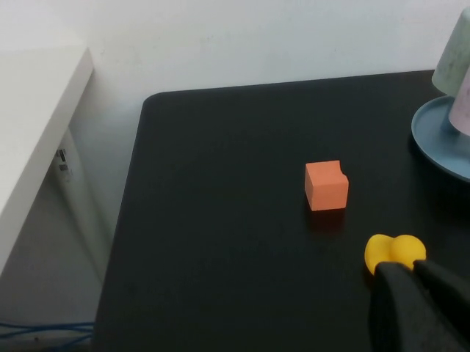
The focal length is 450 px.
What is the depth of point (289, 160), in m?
0.556
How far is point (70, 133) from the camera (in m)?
0.740
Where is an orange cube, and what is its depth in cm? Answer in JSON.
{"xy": [326, 185], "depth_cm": 46.8}
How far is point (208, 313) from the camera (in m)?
0.391
